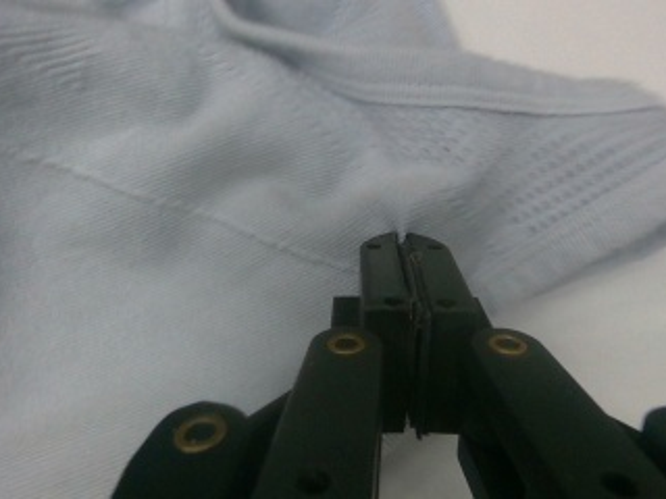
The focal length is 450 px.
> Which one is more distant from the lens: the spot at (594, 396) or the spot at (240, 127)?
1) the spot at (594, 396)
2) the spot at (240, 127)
2
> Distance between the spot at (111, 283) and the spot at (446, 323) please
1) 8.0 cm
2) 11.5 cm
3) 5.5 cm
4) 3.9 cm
2
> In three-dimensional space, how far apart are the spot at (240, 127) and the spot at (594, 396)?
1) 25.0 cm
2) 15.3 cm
2
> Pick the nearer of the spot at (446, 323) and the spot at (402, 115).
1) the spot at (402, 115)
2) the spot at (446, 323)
2
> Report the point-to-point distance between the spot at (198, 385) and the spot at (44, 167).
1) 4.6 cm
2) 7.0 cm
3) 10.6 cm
3
